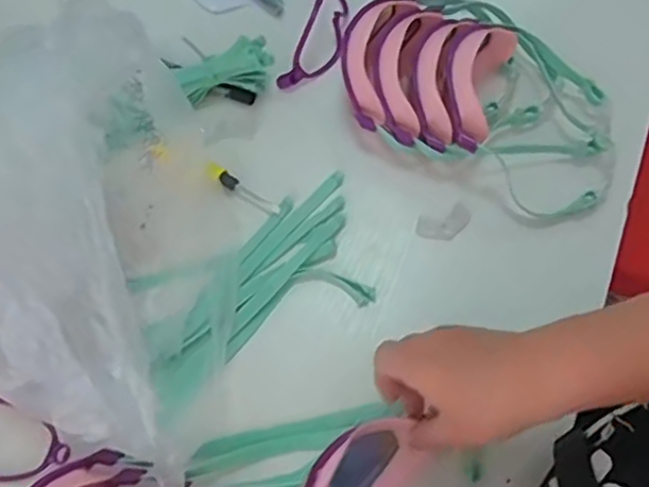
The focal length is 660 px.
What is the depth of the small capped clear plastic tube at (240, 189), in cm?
59.8
